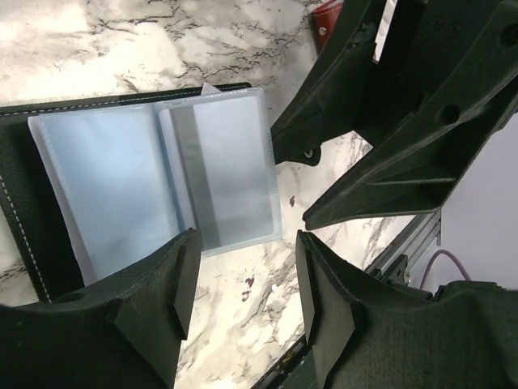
From the striped card seen at [222, 174], the jaws are off to the right as seen in the photo.
Moving the card holder seen at [18, 186] over to the striped card seen at [222, 174] requires a horizontal shift in the frame to the right.
